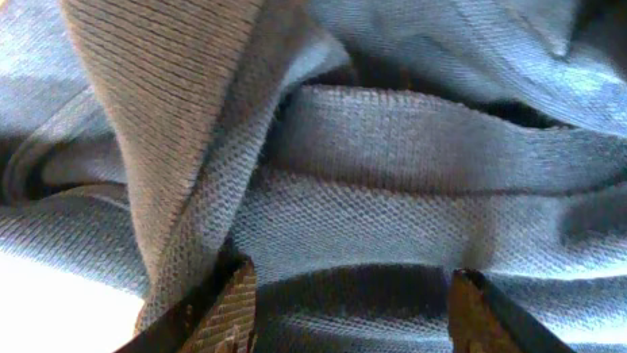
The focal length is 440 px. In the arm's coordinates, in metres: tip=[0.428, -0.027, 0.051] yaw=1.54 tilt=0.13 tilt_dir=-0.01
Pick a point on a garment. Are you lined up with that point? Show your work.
Garment: at (503, 114)
Where the gripper would land: (351, 231)
Offset right in the picture ≈ 0.041 m
Offset up in the picture ≈ 0.017 m
Picture right, in the arm's axes = (cos(yaw), sin(yaw)) = (cos(1.54), sin(1.54)) = (0.031, 1.000)
Picture up, in the arm's axes = (-sin(yaw), cos(yaw)) = (-1.000, 0.031)
Move = offset right × picture right + offset up × picture up = 0.041 × (0.031, 1.000) + 0.017 × (-1.000, 0.031) = (-0.016, 0.042) m
Goal = tip + move = (0.428, -0.027) + (-0.016, 0.042) = (0.412, 0.015) m
Length of the move = √((-0.016)² + 0.042²) = 0.045 m
Lined up (within 0.02 m)? 0.045 ≥ 0.02, so no
